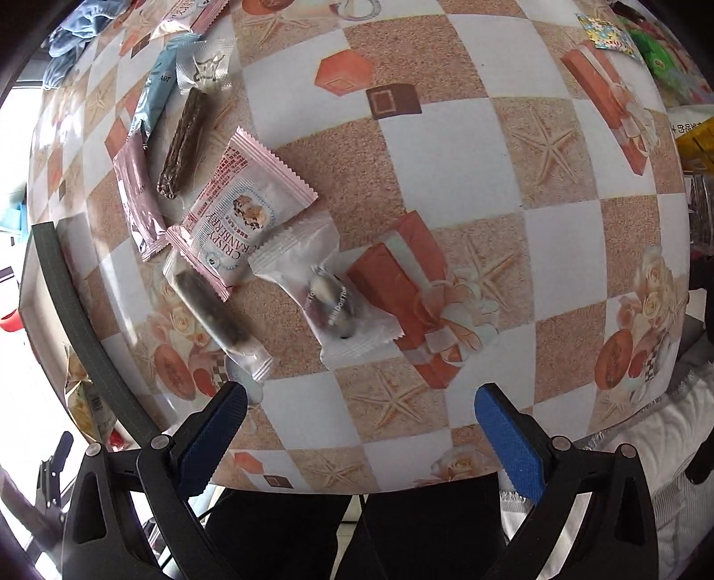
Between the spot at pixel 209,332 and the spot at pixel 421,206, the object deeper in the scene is the spot at pixel 209,332.
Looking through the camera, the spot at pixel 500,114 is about 0.099 meters away.
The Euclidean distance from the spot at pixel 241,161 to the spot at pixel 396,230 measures 0.086 meters.
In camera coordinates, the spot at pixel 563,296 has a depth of 0.132 meters.
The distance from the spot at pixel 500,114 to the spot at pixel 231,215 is 0.145 meters.
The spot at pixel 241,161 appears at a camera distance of 0.114 meters.
